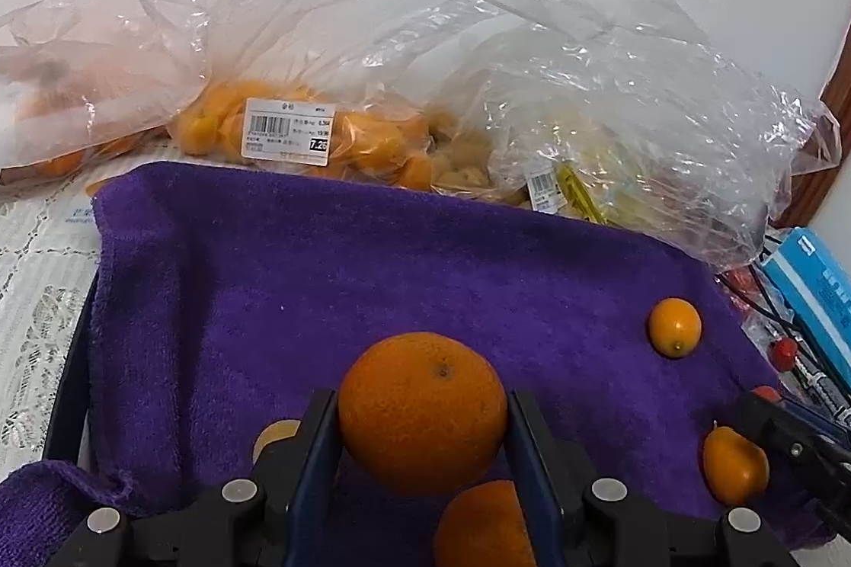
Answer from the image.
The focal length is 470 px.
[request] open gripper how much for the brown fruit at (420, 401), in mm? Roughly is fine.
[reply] 39
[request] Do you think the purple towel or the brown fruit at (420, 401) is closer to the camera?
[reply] brown fruit
